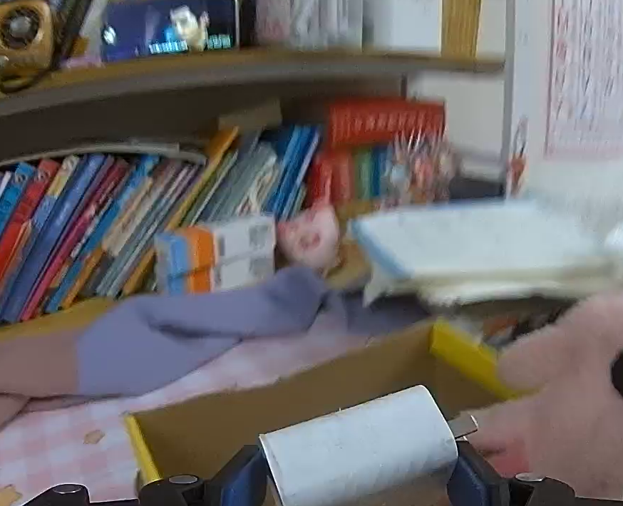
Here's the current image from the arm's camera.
Question: Which of the open cardboard box at <214, 425> and the white USB charger block at <361, 465> is at the front, depth-wise?
Answer: the white USB charger block

Question: Kindly provide the distance between the open cardboard box at <214, 425> and the white USB charger block at <361, 465>. Measure in centimetres. No need to be exact.
Answer: 22 centimetres

Question: What's the distance between the pink checked cloth at <22, 453> and point <547, 48>? Measure in centimetres. No need to be exact.
Answer: 132 centimetres

Question: Could you estimate how far point <372, 427> is from the camera? Measure in centimetres. No need to be exact.
Answer: 13 centimetres

Question: So how far away from us is the pink checked cloth at <22, 453> in this picture? Measure in centimetres. No need to be exact.
Answer: 42 centimetres

Question: distance camera point <212, 197>
Measure in centimetres. No need to be exact.
Answer: 68 centimetres

